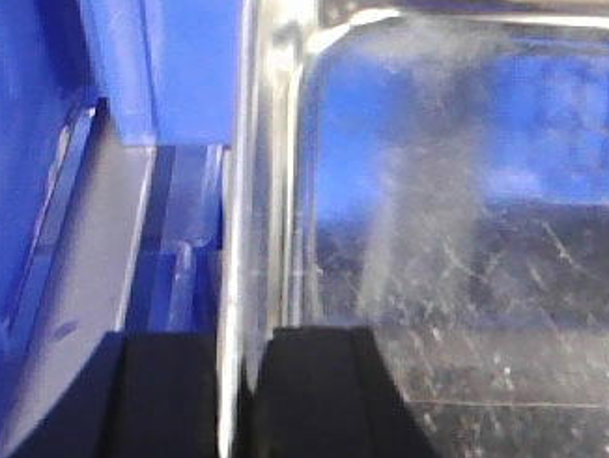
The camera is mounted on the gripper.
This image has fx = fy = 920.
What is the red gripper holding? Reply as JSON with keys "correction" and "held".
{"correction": "The gripper is black, not red.", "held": "the rim of a shiny, silvery tray-like object"}
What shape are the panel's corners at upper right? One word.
Rounded
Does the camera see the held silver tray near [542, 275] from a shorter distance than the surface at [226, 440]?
no
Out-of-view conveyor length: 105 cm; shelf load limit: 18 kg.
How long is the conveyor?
105 cm long
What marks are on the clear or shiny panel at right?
It has light scratches and whitish scuffs scattered over it.
